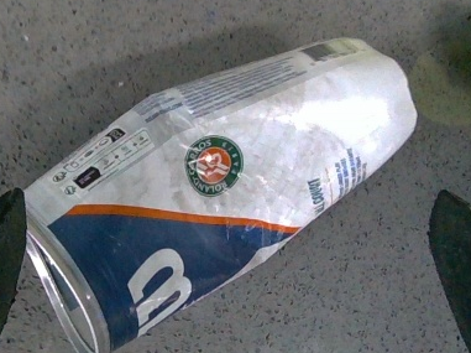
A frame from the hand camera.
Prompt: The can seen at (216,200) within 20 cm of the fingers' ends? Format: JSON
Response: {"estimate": true}

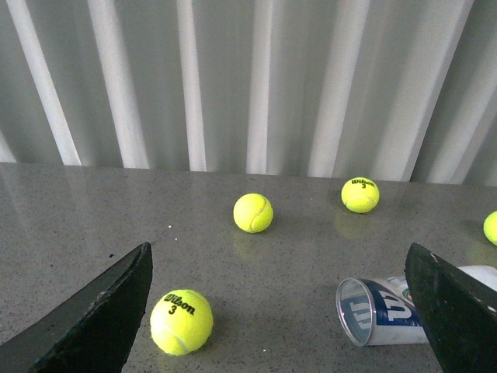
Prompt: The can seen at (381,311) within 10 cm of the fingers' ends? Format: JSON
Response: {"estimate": false}

